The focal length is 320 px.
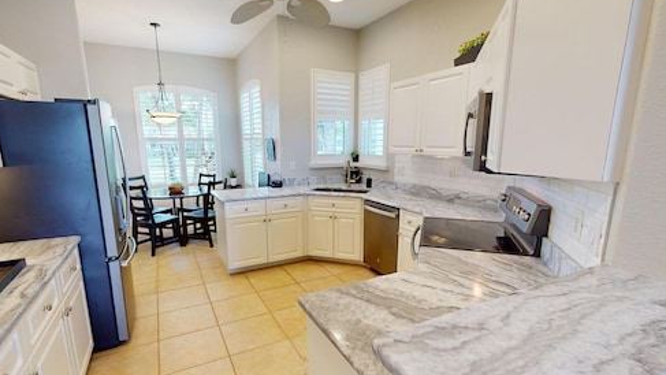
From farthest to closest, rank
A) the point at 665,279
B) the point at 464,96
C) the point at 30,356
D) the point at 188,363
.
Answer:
the point at 464,96 > the point at 188,363 > the point at 30,356 > the point at 665,279

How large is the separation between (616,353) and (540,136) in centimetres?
91

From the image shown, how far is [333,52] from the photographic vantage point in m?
4.27

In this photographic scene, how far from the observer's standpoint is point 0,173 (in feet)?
6.35

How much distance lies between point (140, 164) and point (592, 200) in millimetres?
6018

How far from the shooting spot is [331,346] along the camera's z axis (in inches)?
43.1

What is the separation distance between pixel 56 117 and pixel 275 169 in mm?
2536

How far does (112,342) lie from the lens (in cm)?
233

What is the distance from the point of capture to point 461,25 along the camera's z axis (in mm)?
3085

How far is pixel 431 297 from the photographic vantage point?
4.25ft

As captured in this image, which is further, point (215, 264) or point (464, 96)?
point (215, 264)

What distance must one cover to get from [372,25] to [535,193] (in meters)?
3.04

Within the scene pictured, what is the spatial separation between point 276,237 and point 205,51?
3.61 meters

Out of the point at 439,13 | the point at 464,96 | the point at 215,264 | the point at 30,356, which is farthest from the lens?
the point at 215,264

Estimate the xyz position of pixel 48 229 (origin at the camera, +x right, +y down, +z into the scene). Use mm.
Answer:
(-1843, 274, 2054)

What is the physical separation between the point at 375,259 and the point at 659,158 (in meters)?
2.76

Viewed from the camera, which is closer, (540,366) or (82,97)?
(540,366)

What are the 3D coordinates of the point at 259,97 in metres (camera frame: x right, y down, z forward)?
(-1.08, -1.29, 4.78)

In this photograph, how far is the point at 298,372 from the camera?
83.8 inches

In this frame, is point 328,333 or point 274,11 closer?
point 328,333

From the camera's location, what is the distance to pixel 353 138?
4.49 m

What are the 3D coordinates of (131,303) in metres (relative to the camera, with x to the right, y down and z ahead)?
(-1.65, 0.95, 2.57)

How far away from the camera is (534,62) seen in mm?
1312
